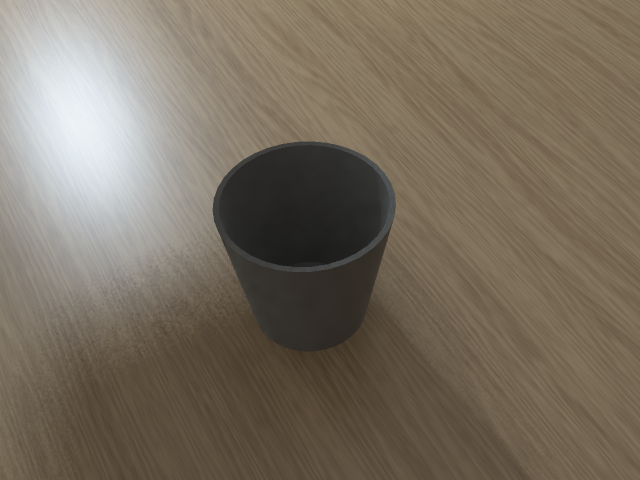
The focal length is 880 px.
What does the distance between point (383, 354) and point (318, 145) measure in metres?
0.117

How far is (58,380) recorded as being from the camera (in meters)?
0.469

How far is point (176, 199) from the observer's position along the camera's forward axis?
559mm

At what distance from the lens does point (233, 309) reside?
19.61 inches

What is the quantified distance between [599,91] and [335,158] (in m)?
0.250

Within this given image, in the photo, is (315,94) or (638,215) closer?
(638,215)

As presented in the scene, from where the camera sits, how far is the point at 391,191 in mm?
441

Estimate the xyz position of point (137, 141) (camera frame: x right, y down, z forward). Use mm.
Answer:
(-124, -67, 598)

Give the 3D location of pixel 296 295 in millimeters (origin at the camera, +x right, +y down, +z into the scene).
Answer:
(-11, 27, 426)

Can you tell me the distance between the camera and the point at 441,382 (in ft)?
1.515

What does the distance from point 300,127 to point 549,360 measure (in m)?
0.237

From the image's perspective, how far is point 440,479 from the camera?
0.425 meters

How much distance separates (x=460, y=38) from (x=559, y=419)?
0.330 m

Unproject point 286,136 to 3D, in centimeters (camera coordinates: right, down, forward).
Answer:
(-2.3, -7.0, 59.7)

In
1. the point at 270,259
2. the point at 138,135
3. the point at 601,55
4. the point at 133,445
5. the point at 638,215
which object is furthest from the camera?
the point at 601,55

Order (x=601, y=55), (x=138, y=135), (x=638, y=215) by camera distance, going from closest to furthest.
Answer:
(x=638, y=215) → (x=138, y=135) → (x=601, y=55)

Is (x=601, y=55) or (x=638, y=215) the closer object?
(x=638, y=215)

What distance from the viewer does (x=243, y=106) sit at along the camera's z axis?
62.0cm

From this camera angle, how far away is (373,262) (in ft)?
1.414

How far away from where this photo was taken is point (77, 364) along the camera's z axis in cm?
47.6

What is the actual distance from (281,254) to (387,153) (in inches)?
4.76

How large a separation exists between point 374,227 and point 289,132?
0.516ft

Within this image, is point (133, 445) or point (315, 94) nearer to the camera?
point (133, 445)
